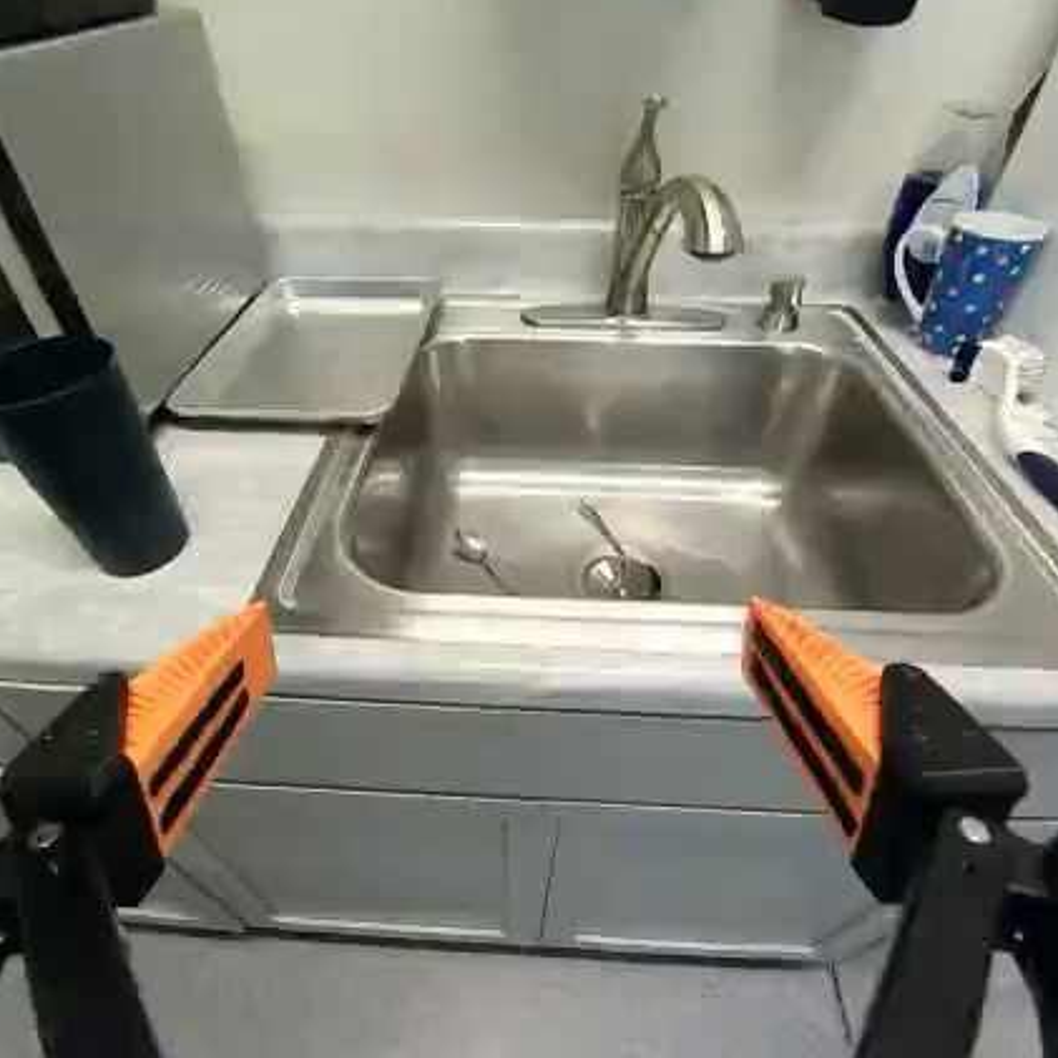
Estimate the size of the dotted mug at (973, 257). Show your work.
True size ≈ 12.9 cm
Endpoints: (961, 215), (994, 326)
Apparent size = √((994 - 961)² + (326 - 215)²) = 116 px
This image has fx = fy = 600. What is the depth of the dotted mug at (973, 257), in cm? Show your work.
Distance from the camera = focal length · true size / apparent size = 600 · 12.9 / 116 = 66.7 cm
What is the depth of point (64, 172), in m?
0.460
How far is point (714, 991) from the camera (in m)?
0.932
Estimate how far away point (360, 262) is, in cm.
84.3
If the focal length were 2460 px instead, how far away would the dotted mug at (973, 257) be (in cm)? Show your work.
Distance from the camera = focal length · true size / apparent size = 2460 · 12.9 / 116 = 273.6 cm
